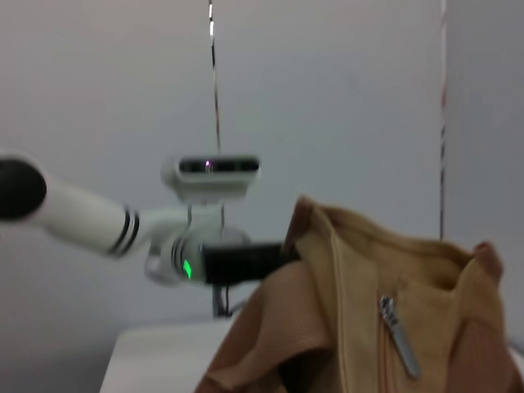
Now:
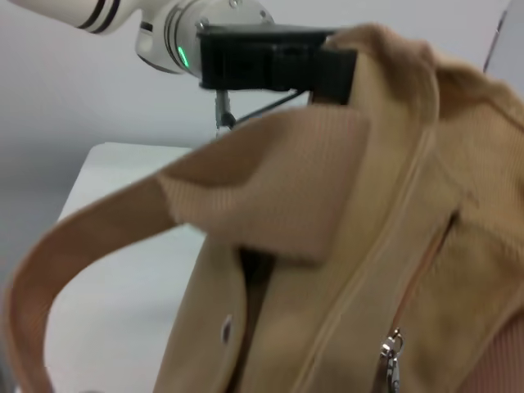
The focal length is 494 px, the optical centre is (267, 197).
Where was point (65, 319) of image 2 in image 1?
out of view
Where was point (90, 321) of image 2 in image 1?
out of view
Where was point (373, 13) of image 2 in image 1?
[341, 195]
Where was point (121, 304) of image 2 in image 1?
out of view
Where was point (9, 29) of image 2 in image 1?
[45, 255]
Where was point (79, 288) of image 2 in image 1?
out of view
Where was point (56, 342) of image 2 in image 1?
out of view
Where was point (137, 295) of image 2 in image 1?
out of view
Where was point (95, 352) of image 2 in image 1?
out of view
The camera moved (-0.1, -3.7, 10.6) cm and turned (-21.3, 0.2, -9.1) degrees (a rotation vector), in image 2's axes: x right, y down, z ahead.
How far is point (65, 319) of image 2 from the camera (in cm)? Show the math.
In image 1: out of view, so can't triangulate
Depth ≈ 48.1 cm
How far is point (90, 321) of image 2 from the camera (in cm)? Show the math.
In image 1: out of view, so can't triangulate
Depth ≈ 48.4 cm
